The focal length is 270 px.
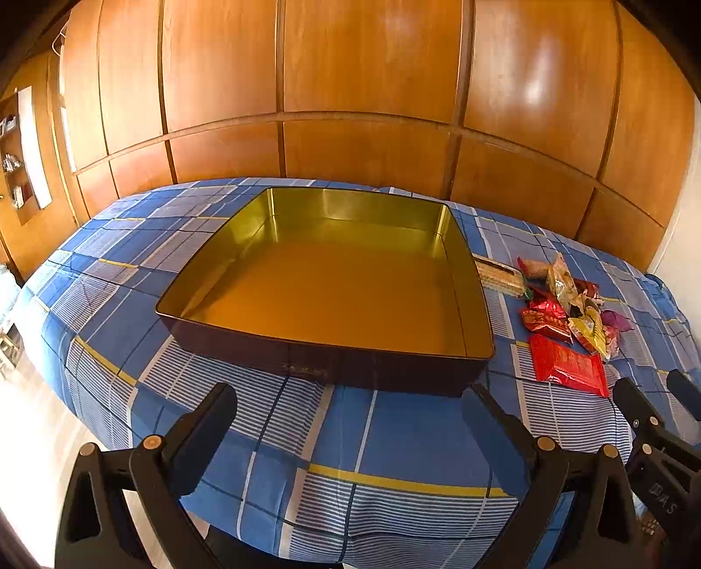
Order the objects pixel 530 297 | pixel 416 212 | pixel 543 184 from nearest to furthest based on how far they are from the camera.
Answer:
pixel 530 297, pixel 416 212, pixel 543 184

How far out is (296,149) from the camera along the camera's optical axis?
21.13 inches

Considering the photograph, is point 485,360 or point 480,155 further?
point 480,155

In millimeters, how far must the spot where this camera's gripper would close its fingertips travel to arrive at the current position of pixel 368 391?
82

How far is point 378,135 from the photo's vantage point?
1.587 ft

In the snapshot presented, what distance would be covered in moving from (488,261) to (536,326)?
118mm

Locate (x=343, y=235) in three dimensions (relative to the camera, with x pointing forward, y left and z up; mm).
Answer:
(374, 7, 99)

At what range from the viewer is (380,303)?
278 millimetres

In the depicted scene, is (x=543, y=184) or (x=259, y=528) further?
(x=543, y=184)

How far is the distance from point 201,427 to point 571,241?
71.4cm

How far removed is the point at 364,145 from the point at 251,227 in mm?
326

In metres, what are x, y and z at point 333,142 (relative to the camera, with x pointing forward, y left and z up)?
(0.512, 0.032, 0.355)

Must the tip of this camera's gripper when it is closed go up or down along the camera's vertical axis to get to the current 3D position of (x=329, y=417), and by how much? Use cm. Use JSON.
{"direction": "down", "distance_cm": 4.9}

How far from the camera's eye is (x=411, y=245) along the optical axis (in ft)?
1.186

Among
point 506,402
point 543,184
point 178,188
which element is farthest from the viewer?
point 178,188

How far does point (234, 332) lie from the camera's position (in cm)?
17.7

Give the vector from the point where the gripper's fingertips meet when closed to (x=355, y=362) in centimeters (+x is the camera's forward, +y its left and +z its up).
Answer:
(4.7, -0.5, -0.4)

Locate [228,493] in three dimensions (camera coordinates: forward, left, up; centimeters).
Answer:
(14.2, 8.4, -13.4)

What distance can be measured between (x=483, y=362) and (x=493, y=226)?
382 millimetres

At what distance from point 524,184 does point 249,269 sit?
1.920 feet

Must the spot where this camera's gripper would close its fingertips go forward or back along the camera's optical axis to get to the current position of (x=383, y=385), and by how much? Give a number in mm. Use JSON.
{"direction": "forward", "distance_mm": 67}

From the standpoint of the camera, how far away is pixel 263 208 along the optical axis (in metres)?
0.374

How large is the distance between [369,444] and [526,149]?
24.26 inches

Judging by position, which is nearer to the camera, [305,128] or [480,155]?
[480,155]

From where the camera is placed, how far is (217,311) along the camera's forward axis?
10.21 inches

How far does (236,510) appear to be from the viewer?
0.135 metres

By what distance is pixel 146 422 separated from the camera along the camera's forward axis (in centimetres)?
16.6
